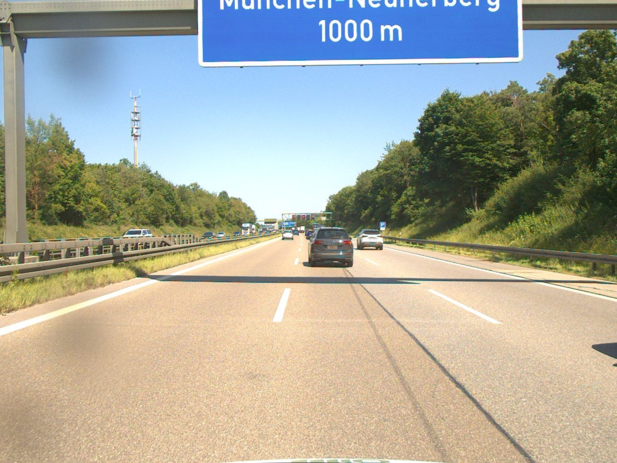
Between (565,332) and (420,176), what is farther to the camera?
(420,176)

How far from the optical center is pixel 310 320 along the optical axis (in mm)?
10735

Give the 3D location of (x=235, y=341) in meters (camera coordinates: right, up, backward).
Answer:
(-1.00, -1.45, -8.59)

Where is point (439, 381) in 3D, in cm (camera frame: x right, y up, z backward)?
(135, -146, -642)

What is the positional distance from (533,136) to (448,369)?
67088 mm

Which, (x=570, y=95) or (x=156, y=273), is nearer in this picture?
(x=156, y=273)

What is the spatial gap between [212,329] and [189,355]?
1.89 m

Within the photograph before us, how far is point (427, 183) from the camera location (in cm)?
7246

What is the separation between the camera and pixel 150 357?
7459 millimetres

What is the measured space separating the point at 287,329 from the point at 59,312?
4452 mm

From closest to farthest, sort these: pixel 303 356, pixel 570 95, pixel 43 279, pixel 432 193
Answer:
pixel 303 356, pixel 43 279, pixel 570 95, pixel 432 193

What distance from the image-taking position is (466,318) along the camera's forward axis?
11076mm

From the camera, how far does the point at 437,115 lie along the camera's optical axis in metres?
69.5

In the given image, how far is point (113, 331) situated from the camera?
9.27 metres

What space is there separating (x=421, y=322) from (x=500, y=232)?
3878 cm

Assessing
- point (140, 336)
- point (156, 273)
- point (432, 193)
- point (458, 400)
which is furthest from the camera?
point (432, 193)

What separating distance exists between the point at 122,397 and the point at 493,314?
7.87m

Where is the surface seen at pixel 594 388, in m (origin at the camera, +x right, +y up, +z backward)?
(2.79, -1.46, -6.10)

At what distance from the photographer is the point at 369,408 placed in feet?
17.9

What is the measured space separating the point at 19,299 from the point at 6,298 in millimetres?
370

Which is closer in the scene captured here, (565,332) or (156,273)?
(565,332)

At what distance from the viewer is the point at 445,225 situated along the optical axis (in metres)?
73.2

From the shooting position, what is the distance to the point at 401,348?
8.18 meters
